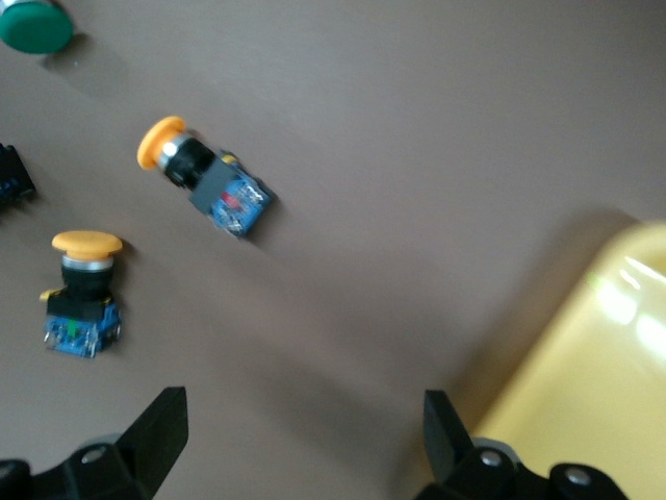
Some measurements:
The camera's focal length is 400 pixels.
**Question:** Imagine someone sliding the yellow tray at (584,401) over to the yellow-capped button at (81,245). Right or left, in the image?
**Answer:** left

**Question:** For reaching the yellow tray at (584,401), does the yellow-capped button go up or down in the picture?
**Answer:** down

